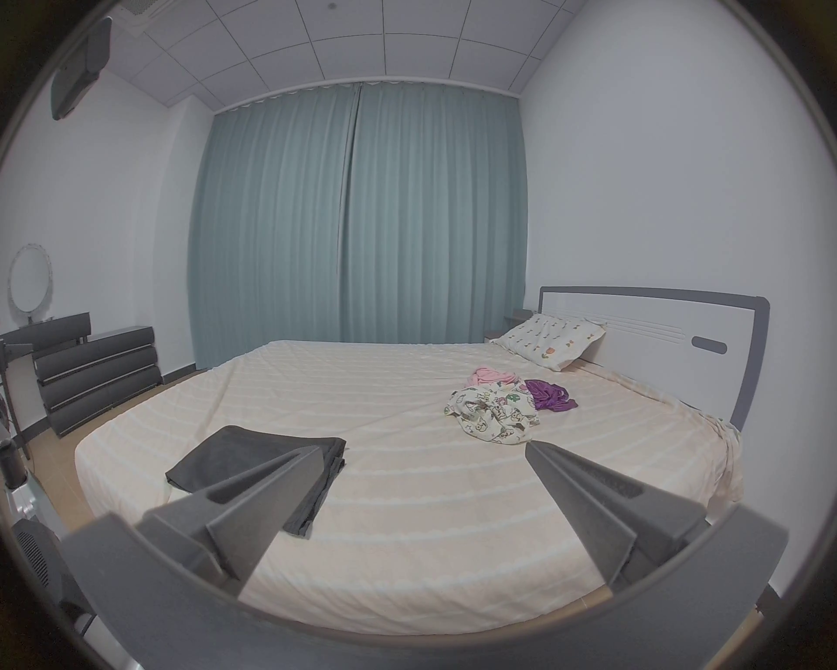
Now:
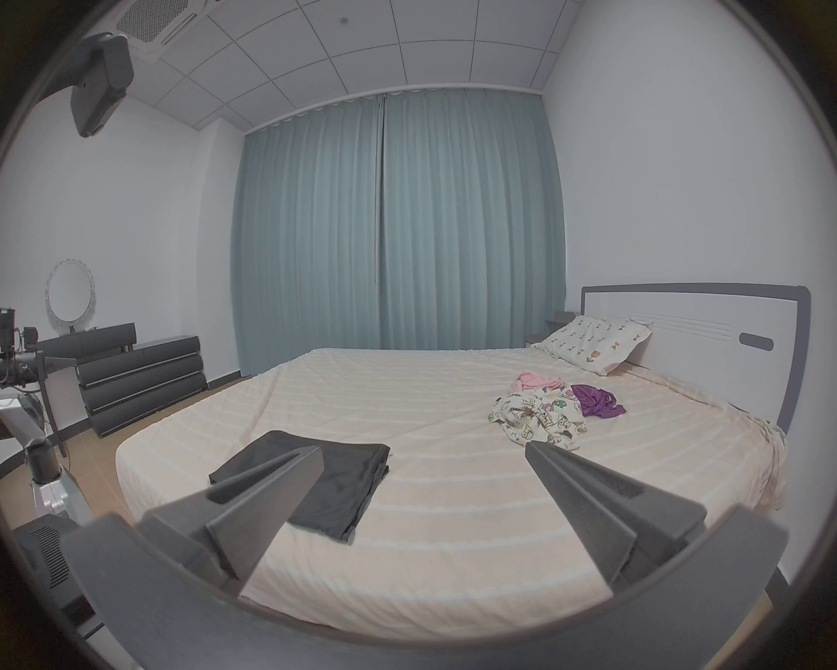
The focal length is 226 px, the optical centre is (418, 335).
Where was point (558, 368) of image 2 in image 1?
[514, 364]
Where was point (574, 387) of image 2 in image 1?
[528, 382]
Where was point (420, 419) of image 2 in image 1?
[377, 412]
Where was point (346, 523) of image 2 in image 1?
[303, 517]
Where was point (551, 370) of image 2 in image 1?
[507, 365]
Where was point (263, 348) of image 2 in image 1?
[220, 340]
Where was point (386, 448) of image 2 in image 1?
[342, 441]
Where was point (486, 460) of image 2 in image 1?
[441, 452]
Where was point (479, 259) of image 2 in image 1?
[442, 255]
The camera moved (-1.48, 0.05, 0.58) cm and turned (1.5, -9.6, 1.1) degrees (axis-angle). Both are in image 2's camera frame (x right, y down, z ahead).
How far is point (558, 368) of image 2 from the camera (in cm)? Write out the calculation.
In image 1: (514, 364)
Lens distortion: too large to triangulate
Depth: about 102.1 cm
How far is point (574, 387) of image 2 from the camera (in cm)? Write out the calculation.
In image 1: (528, 382)
Lens distortion: too large to triangulate
Depth: about 65.0 cm
